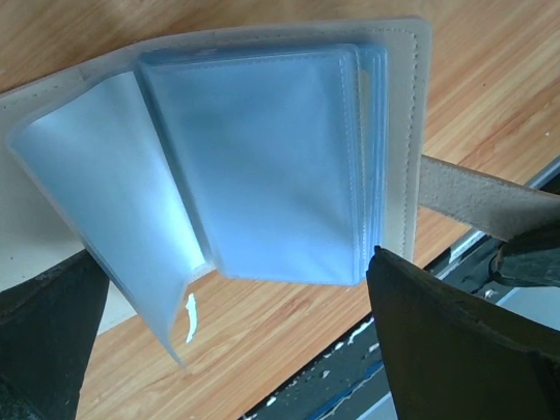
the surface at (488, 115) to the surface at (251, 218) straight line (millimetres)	157
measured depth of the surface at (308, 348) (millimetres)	285
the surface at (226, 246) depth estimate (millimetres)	170
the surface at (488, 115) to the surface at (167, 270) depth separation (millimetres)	82
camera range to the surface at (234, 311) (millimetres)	227
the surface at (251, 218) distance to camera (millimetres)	158
